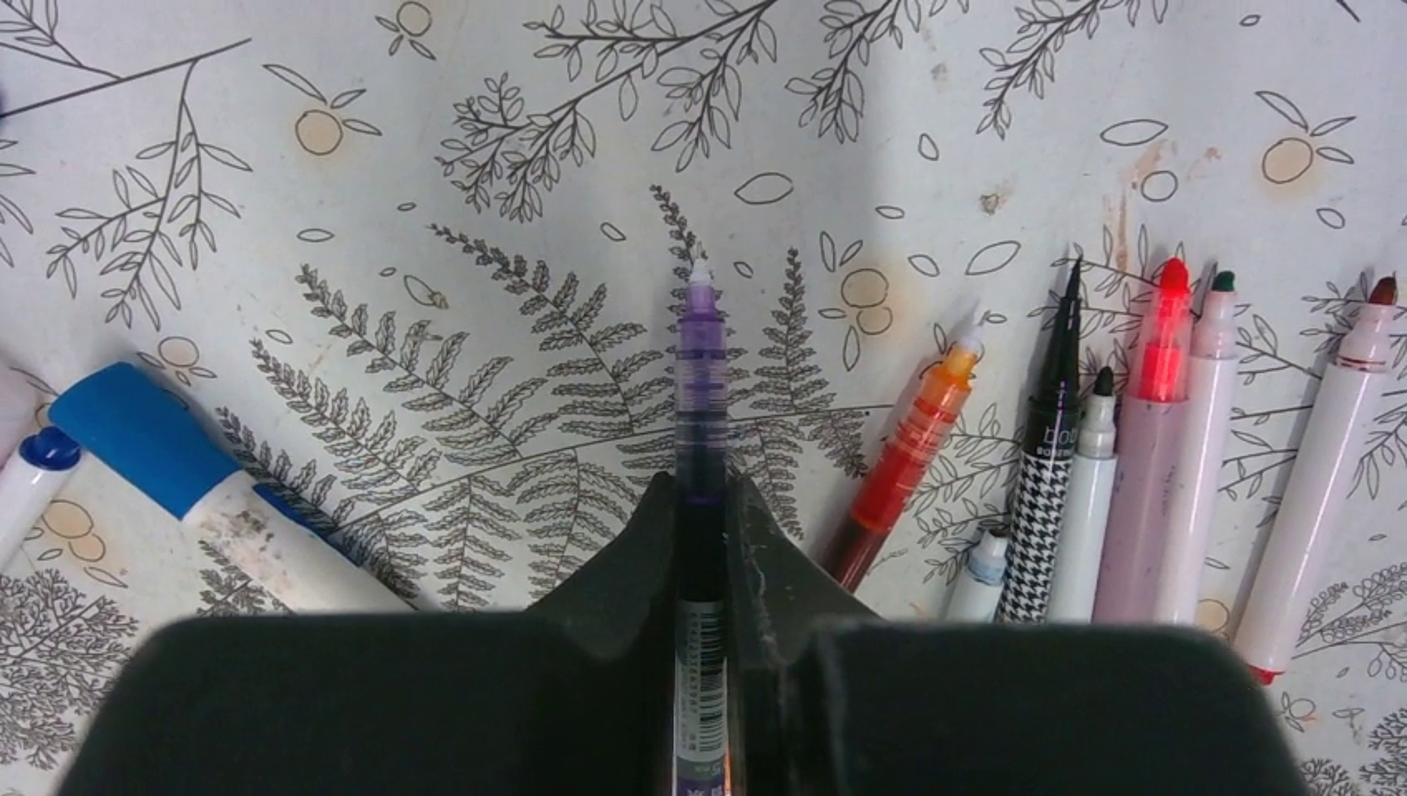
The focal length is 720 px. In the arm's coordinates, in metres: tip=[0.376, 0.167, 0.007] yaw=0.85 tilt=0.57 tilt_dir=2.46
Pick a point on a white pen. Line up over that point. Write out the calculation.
White pen: pixel (1356, 373)
Spot straight below the gripper: (707, 488)
Error right in the picture: about 0.124 m
Error up in the picture: about 0.026 m
Picture right, in the arm's axes = (cos(yaw), sin(yaw)) = (cos(0.85), sin(0.85)) = (0.660, 0.751)
Picture up, in the arm's axes = (-sin(yaw), cos(yaw)) = (-0.751, 0.660)
Move = error right * picture right + error up * picture up = 0.124 * (0.660, 0.751) + 0.026 * (-0.751, 0.660) = (0.062, 0.110) m
New position = tip + move = (0.376, 0.167) + (0.062, 0.110) = (0.438, 0.277) m
Distance to move = sqrt(0.062^2 + 0.110^2) = 0.126 m
Already lined up (within 0.02 m)? 0.126 >= 0.02, so no
